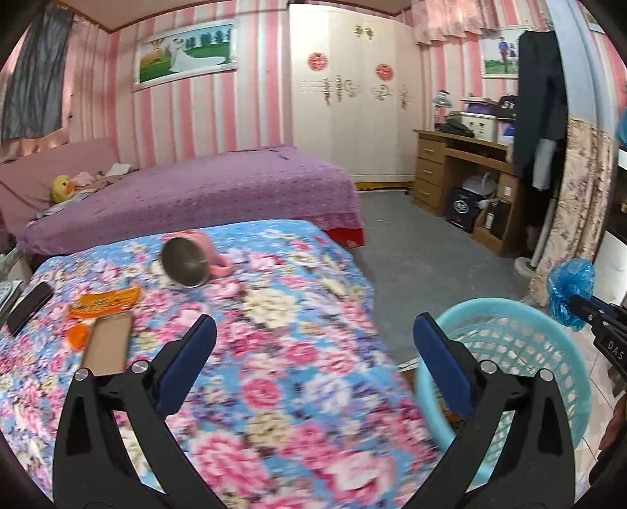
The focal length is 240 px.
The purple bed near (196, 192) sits 922 mm from the camera.
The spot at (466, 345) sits 280 mm from the camera.
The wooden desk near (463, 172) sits 1738 mm from the camera.
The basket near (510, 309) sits 245 mm from the camera.
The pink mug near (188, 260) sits 328 mm from the camera.
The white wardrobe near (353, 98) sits 2120 mm from the camera.
